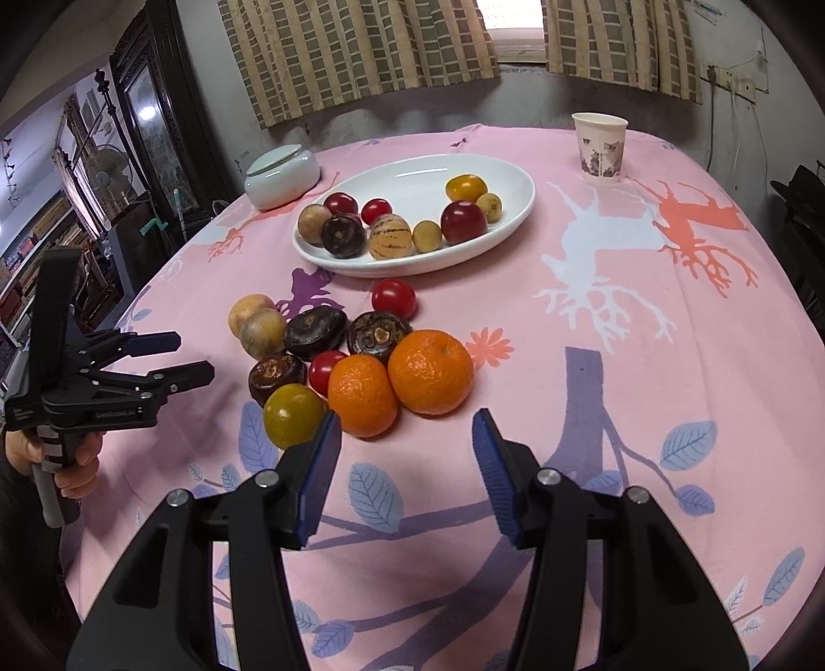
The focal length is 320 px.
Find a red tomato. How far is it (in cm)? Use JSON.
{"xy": [391, 294], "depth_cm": 22.1}
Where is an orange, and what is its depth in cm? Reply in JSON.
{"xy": [431, 371], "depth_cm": 15.6}
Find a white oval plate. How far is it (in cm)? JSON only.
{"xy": [413, 185], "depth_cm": 37.5}
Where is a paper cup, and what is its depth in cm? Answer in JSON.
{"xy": [599, 133], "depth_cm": 25.8}
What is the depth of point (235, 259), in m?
0.378
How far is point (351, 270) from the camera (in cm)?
24.1
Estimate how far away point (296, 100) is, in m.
0.849
